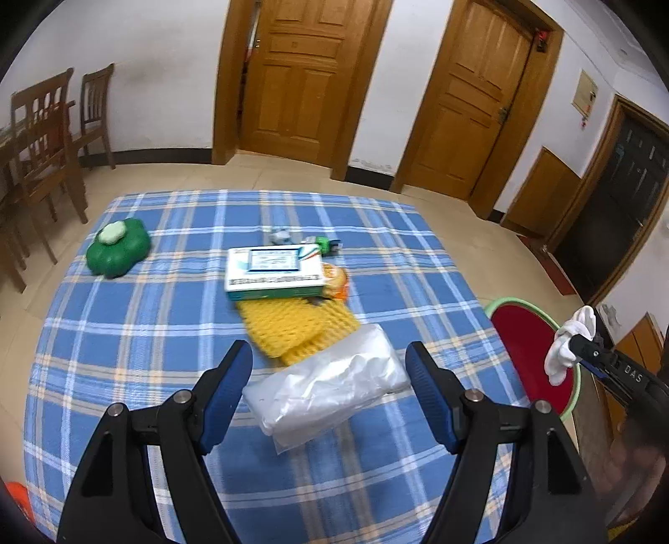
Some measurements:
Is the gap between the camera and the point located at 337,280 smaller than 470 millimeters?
yes
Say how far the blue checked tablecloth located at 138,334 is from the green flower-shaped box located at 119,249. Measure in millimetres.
~111 millimeters
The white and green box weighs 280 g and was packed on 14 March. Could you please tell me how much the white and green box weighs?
The white and green box weighs 280 g.
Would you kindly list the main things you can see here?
I can see a checked cloth, a green lobed object, a white and green box, yellow textured cloths, a clear plastic package, wooden chairs, doors and two black gripper arms.
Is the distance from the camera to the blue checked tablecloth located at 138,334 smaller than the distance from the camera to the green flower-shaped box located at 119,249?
yes
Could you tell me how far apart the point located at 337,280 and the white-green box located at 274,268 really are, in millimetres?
~67 millimeters
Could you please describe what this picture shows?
Two black gripper fingers reach over a surface covered with a blue checked cloth holding several small items, in a tiled room with wooden doors and chairs.
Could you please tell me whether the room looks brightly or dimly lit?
The room looks brightly lit.
